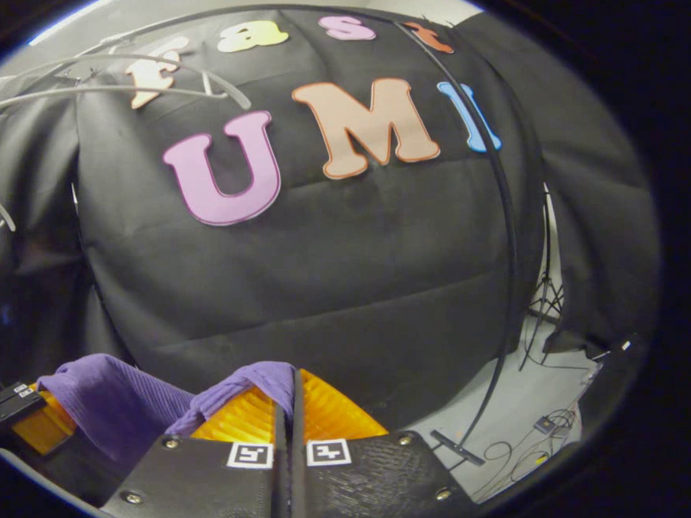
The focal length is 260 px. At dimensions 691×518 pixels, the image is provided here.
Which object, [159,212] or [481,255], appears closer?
[159,212]

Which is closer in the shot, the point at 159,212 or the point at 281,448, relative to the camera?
the point at 281,448

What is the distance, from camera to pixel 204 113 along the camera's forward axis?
479 millimetres

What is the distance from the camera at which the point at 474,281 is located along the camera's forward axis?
0.672 m

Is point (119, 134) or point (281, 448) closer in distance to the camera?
point (281, 448)

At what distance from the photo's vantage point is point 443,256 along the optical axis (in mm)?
640

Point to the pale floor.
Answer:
(521, 444)

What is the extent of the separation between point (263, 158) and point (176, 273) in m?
0.384

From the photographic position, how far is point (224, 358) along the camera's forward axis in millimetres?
564

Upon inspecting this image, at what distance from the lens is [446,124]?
0.590 metres

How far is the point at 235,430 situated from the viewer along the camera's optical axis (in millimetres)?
69

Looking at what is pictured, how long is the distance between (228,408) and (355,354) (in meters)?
0.611

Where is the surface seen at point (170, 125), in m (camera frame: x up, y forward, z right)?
(0.428, 0.466, -0.439)

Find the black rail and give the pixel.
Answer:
(252, 7)

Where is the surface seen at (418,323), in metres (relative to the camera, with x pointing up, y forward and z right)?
(-0.198, 0.664, 0.211)

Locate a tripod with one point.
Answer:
[548,294]

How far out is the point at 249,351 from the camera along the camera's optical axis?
0.583m

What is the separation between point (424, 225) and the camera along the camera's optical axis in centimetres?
62.0

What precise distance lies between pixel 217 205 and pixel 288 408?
1.850 feet

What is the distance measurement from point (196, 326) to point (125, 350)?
0.273 m
